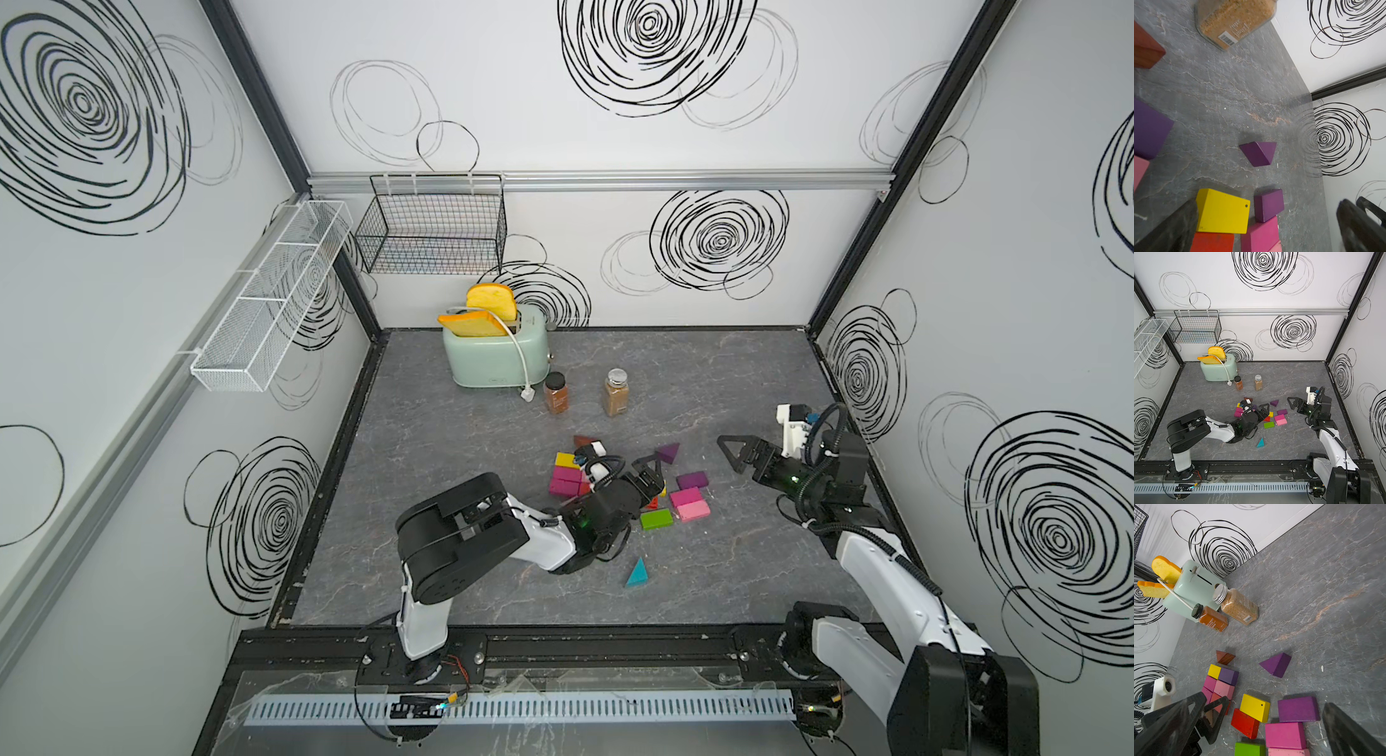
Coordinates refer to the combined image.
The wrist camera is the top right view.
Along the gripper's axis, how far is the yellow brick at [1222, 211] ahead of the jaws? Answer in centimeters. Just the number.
2.4
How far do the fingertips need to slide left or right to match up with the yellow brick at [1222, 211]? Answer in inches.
1.6 to the left
